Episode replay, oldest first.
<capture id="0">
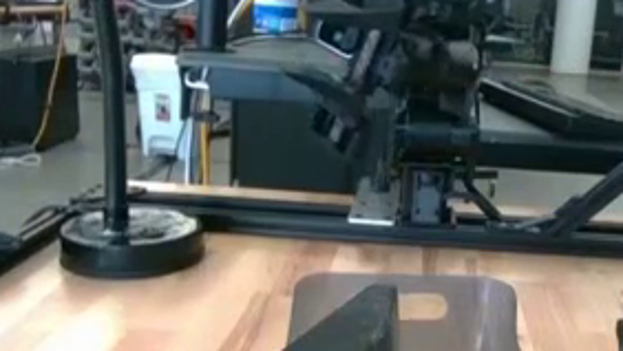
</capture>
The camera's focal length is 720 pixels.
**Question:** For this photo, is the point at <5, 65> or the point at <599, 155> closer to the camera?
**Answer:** The point at <599, 155> is closest.

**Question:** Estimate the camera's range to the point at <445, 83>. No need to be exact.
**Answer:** 59 cm, roughly.

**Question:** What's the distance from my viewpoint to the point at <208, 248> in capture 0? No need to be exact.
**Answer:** It's 63 cm away.

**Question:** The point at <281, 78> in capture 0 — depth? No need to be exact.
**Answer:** The camera is 94 cm from the point at <281, 78> in capture 0.

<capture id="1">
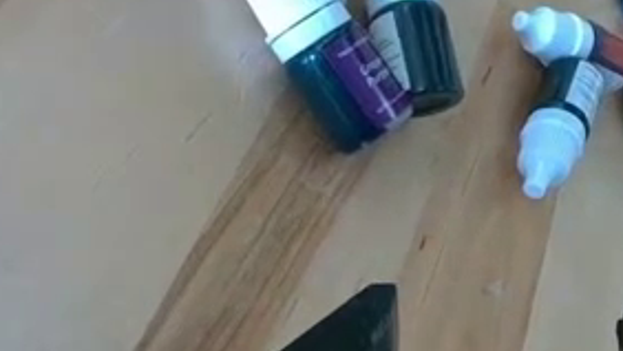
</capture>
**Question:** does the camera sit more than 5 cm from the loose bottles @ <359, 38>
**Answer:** yes

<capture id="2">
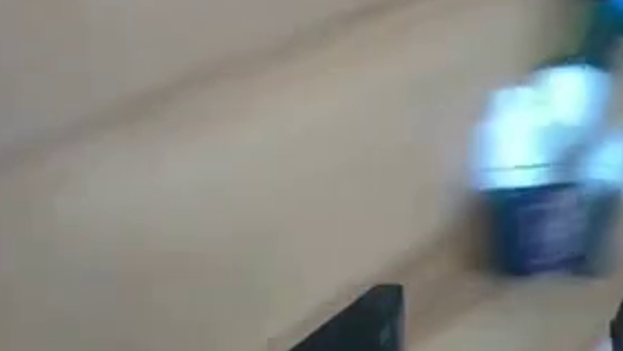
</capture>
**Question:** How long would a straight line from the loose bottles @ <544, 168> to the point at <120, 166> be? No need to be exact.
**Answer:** I get 9 cm.

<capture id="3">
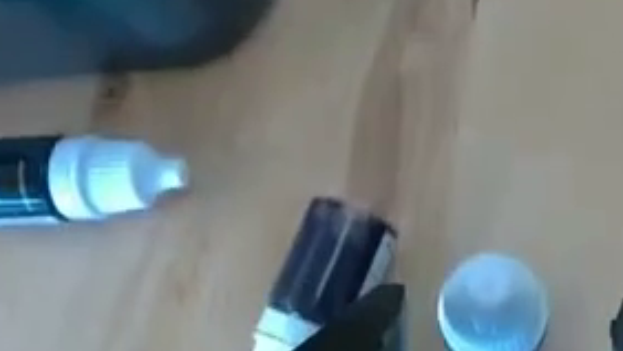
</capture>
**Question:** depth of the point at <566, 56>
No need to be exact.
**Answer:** Close to 14 cm.

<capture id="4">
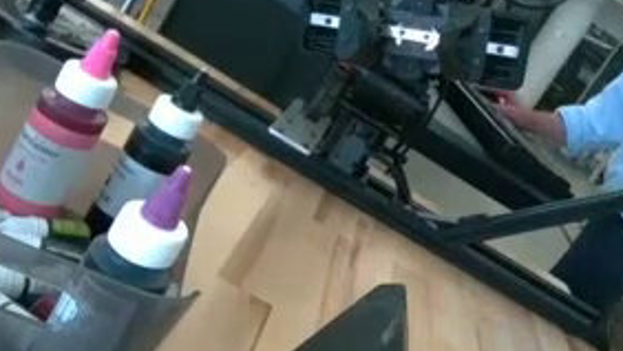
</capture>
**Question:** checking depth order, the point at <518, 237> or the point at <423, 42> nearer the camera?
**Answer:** Pretty sure it's the point at <423, 42>.

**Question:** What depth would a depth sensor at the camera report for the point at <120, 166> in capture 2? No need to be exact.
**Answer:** I'd say 12 cm.

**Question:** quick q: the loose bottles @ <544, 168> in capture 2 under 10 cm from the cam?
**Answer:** no

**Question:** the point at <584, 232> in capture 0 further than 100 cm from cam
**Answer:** no

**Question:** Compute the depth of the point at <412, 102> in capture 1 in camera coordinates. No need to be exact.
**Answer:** Around 13 cm.

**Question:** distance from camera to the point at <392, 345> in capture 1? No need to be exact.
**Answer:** That's 9 cm.

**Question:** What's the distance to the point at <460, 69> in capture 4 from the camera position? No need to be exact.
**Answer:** It's 54 cm away.

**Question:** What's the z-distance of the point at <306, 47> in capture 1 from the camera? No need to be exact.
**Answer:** Maybe 12 cm.

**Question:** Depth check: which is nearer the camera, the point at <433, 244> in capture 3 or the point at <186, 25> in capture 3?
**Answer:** Looks like the point at <433, 244> in capture 3.

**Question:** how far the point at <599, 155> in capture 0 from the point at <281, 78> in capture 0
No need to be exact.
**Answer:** 41 cm

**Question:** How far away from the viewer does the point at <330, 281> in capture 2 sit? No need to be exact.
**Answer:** It's roughly 14 cm from the lens.

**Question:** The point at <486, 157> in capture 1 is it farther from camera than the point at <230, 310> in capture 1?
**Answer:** yes

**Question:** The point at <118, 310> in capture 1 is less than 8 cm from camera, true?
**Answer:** no

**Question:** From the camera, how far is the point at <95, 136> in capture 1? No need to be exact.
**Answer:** Depth: 11 cm.

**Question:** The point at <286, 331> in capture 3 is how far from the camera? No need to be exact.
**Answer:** Maybe 13 cm.

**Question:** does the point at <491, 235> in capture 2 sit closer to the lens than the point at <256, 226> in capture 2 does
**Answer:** no

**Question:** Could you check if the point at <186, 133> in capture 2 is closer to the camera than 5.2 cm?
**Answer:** no

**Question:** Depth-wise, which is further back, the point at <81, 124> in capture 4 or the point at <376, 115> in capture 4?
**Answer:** It's the point at <376, 115> in capture 4.

